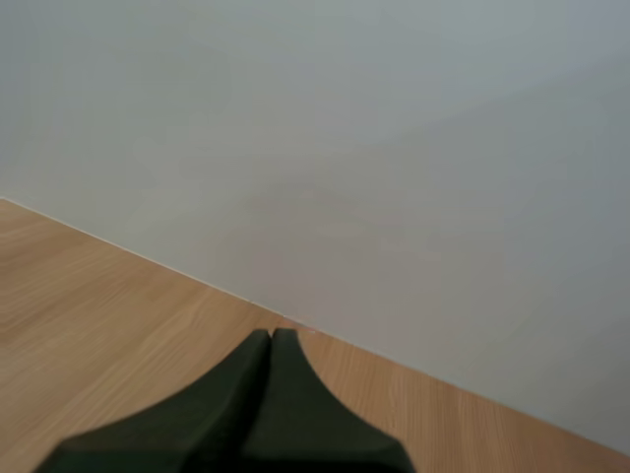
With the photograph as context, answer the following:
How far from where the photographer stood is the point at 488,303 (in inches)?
16.87

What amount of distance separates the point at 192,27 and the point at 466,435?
1.722 ft

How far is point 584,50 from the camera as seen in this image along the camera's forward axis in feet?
1.065

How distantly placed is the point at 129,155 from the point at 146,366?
272 mm

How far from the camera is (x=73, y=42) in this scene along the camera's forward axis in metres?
0.451

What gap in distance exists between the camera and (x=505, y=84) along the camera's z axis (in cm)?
35.0

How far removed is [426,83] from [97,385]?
0.415 m

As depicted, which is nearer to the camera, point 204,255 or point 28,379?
point 28,379

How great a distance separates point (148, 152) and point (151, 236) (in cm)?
11.8

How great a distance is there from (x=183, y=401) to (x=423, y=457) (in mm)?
369

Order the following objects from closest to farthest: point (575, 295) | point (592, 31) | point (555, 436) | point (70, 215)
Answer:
1. point (592, 31)
2. point (575, 295)
3. point (555, 436)
4. point (70, 215)

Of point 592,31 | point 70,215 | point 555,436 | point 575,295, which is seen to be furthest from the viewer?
point 70,215

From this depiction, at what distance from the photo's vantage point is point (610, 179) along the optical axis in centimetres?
35.5

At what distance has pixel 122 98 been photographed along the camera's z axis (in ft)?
1.513

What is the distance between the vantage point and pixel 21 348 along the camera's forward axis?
1.154 ft

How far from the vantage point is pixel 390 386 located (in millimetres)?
437

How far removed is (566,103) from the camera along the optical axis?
0.342 meters

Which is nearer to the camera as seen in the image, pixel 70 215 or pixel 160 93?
pixel 160 93

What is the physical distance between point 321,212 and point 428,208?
0.121m

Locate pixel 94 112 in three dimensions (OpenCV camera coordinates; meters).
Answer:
(-0.284, -0.163, 0.481)

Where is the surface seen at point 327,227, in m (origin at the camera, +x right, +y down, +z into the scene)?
(0.012, -0.016, 0.451)

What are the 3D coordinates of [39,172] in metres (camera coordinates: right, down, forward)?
(-0.402, -0.098, 0.547)
